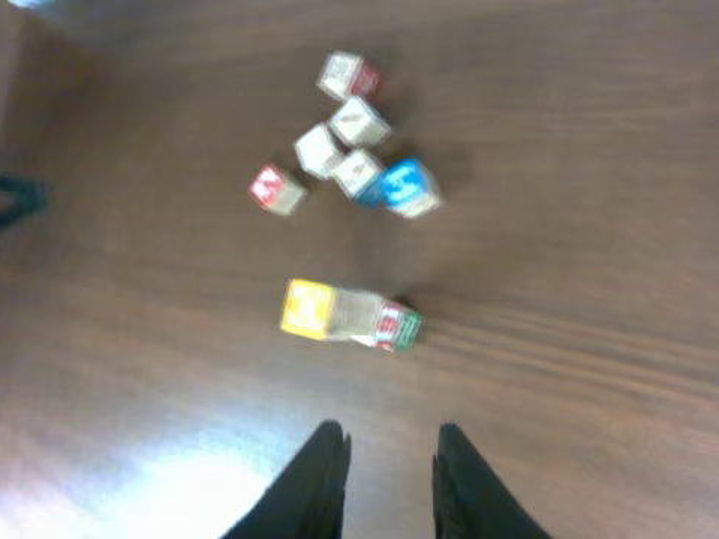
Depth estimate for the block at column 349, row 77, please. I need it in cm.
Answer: about 41.5 centimetres
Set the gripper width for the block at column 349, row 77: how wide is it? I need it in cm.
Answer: about 4.1 centimetres
